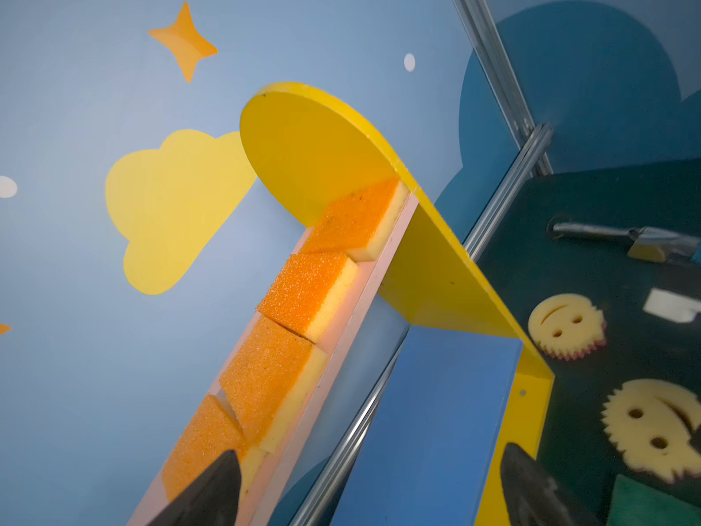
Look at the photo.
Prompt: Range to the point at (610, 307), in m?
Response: 0.451 meters

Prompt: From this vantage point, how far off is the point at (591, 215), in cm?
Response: 57.2 centimeters

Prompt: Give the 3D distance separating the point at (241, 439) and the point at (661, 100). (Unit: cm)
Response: 77.4 centimeters

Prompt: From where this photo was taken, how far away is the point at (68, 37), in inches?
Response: 13.7 inches

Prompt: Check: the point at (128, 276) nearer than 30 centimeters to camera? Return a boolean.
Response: false

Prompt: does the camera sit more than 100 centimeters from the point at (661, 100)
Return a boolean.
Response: false

